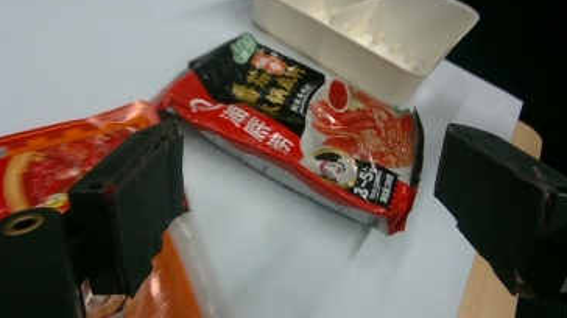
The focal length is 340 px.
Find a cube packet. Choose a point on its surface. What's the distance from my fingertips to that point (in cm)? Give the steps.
Where the fingertips would meet: pixel (307, 153), depth: about 11.4 cm
Cube packet: pixel (332, 142), depth: about 26.3 cm
Ahead = object depth - fingertip depth = 26.3 - 11.4 = 14.9 cm
Right of the fingertips: about 3.2 cm
Down from the fingertips: about 0.1 cm
Straight-line distance = sqrt(ahead^2 + right^2 + down^2) = sqrt(14.9^2 + 3.2^2 + 0.1^2) = 15.2 cm
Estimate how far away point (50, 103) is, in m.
0.254
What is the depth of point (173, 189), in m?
0.085
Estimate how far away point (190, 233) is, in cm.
20.9
